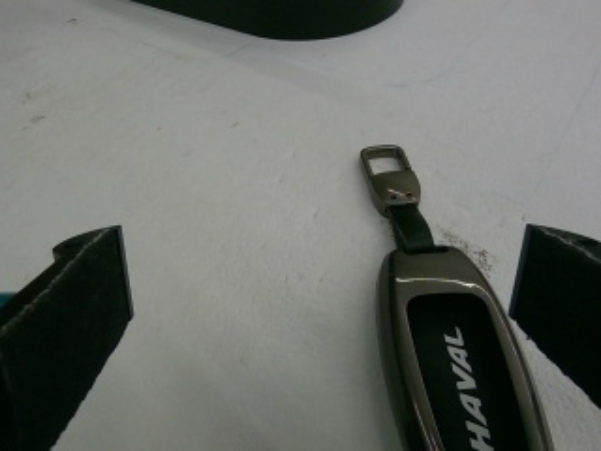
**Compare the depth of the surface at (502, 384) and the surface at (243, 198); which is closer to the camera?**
The surface at (502, 384)

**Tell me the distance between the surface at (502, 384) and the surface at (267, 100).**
Around 18.6 cm

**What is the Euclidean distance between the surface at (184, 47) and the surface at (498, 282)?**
Around 25.4 cm

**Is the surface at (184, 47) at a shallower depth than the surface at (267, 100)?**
No

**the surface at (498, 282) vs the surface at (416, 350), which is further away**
The surface at (498, 282)

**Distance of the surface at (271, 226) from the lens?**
Around 17.9 cm

